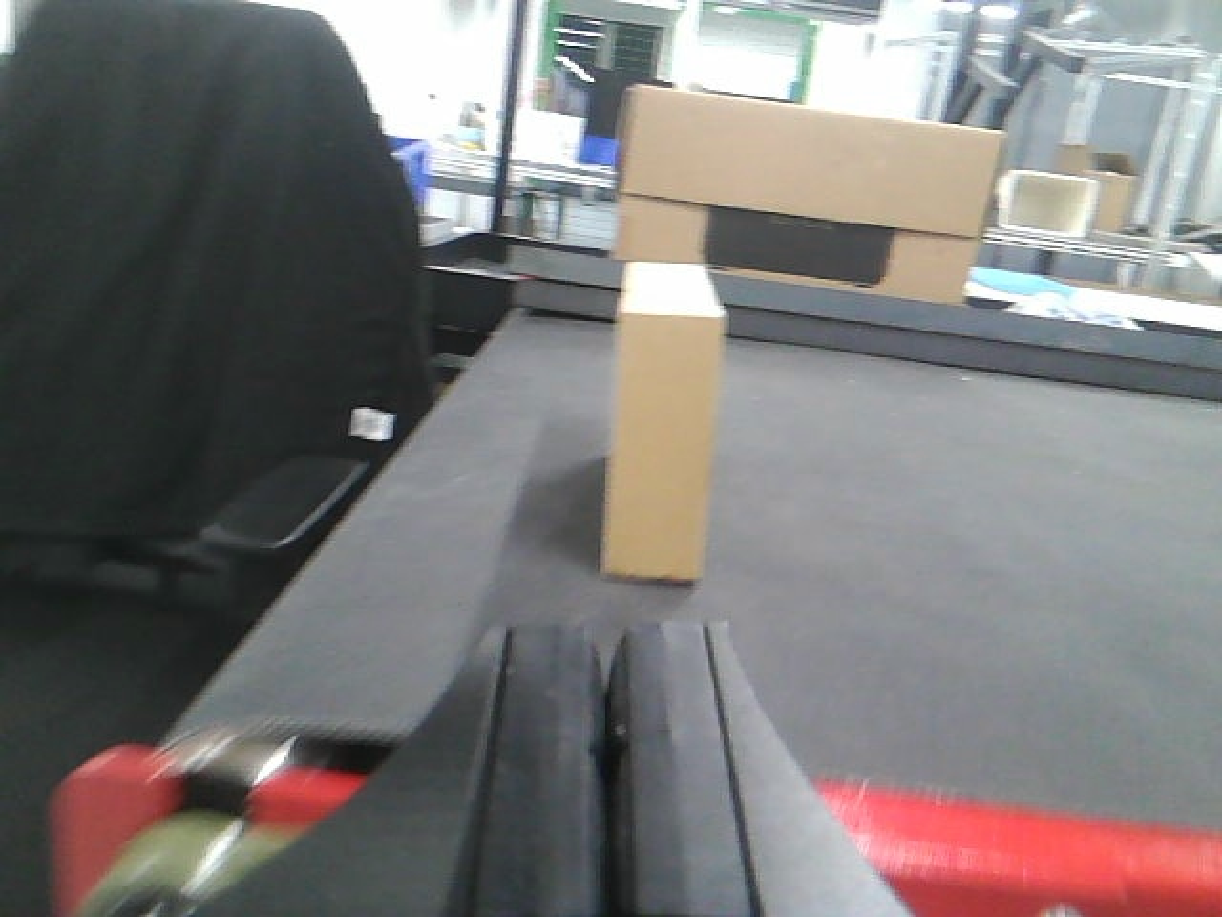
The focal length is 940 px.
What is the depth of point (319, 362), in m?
0.997
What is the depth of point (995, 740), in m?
0.409
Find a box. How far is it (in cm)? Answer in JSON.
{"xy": [770, 190], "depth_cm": 115.1}
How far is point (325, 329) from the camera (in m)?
1.000
